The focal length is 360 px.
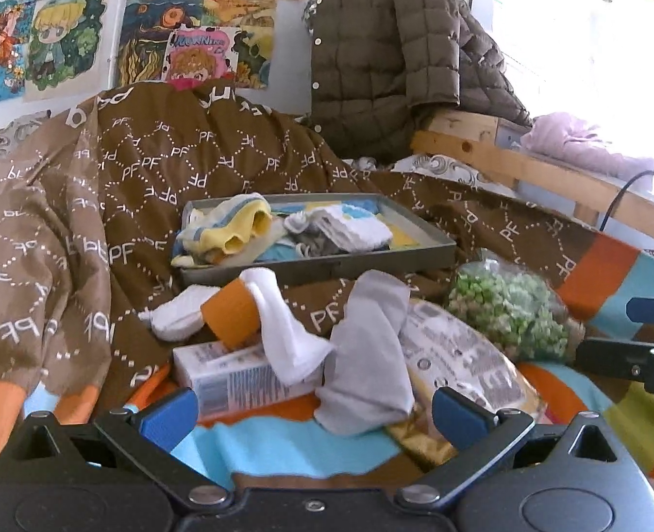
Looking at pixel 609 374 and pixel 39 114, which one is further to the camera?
pixel 39 114

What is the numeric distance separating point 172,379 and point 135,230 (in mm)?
252

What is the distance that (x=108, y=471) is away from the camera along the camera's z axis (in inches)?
2.24

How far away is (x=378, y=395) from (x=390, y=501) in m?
0.193

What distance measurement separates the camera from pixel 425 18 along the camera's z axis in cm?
73.2

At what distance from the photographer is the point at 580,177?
1.747 feet

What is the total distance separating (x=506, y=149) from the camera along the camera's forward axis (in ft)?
2.206

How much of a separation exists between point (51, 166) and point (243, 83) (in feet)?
2.543

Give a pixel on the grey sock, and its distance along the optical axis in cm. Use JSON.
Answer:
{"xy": [372, 351], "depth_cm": 26.8}

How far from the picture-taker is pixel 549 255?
458 mm

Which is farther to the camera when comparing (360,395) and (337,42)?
(337,42)

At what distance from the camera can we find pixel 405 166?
31.10 inches

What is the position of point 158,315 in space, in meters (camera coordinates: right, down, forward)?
(-0.151, 0.041, 0.298)

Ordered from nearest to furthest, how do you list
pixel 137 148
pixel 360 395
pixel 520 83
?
pixel 360 395 < pixel 137 148 < pixel 520 83

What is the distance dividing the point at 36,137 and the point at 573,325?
94.0cm

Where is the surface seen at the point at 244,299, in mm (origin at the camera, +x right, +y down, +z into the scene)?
(-62, 24, 267)

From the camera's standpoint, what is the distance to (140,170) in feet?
1.671

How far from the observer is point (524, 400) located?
221mm

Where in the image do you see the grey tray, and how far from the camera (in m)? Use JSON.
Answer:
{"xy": [318, 267], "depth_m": 0.419}
